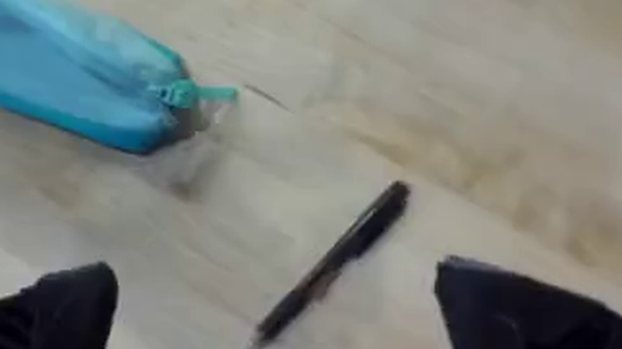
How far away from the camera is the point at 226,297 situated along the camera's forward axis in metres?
0.44

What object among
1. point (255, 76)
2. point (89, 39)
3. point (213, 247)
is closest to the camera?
point (89, 39)

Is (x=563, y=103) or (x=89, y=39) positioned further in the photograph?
(x=563, y=103)

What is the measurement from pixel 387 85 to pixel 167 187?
161 millimetres

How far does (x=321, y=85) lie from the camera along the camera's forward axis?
0.48 metres

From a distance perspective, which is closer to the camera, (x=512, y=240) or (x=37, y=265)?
(x=512, y=240)

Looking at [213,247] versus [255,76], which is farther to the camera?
[255,76]

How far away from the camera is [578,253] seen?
1.389 ft

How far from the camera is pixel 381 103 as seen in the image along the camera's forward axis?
1.540 feet

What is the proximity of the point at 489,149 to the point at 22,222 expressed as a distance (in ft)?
1.03

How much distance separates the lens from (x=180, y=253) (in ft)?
1.49

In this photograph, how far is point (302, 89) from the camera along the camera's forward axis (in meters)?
0.48

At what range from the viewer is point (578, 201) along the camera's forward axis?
43.3cm

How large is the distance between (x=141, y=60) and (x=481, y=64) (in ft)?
0.71

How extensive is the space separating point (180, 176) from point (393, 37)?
0.556ft

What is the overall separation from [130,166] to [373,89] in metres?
0.17

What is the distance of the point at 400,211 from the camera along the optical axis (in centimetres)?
44.2

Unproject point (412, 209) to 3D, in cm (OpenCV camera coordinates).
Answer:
(6.3, 2.2, 44.4)

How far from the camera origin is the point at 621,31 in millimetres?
464

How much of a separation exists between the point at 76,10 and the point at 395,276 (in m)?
0.26

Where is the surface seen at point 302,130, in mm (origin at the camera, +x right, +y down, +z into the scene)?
(-6, -29, 471)

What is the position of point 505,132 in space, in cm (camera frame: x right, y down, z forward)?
(12.1, -2.6, 45.3)

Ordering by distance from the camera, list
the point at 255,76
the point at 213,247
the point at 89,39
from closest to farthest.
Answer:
the point at 89,39 < the point at 213,247 < the point at 255,76
